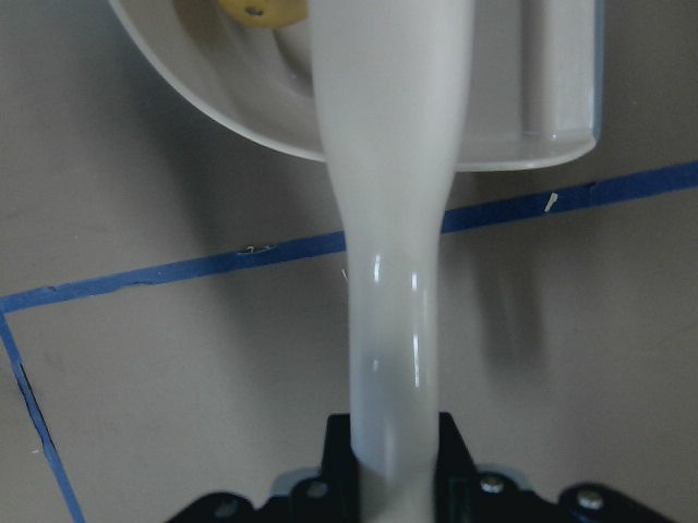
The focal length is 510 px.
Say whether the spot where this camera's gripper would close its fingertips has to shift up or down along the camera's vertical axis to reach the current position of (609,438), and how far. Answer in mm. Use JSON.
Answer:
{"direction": "down", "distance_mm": 21}

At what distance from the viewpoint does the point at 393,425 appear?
0.411 feet

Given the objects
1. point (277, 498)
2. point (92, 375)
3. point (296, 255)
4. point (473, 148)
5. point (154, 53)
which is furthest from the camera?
point (92, 375)

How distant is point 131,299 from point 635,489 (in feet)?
0.877

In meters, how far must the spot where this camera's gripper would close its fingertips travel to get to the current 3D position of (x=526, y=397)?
0.099

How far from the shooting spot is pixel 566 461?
235 millimetres

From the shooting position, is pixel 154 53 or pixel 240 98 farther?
pixel 240 98

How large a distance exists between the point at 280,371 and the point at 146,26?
0.168 metres

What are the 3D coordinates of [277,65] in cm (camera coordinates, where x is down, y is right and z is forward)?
(-8.4, -3.1, 21.4)

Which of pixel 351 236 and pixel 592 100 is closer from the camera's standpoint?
pixel 351 236

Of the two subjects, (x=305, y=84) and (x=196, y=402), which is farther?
(x=196, y=402)

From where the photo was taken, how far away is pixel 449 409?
24.4cm

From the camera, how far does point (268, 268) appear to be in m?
0.249

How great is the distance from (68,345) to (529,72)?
0.285 meters

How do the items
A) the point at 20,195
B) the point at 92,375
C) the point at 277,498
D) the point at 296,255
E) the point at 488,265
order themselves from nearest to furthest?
the point at 277,498 → the point at 488,265 → the point at 296,255 → the point at 20,195 → the point at 92,375

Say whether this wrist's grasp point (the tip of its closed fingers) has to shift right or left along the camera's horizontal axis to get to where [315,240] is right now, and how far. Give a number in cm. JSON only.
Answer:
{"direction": "left", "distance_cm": 2.9}

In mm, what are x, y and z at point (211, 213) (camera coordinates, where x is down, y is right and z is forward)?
(-25, -69, 249)

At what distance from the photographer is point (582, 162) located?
0.653ft

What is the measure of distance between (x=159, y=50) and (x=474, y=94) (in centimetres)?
11.8

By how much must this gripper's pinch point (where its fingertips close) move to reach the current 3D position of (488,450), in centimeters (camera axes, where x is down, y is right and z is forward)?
(3.3, 5.4, 8.4)

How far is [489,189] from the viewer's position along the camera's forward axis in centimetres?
21.1

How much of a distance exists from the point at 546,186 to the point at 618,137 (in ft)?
0.102

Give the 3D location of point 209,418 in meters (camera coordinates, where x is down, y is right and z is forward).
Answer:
(0.088, -0.079, 0.285)

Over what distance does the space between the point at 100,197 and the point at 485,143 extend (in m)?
0.195

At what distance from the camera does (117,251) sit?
10.64 inches

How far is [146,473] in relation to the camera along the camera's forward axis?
1.017 ft

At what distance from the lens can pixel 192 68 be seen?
19.0 cm
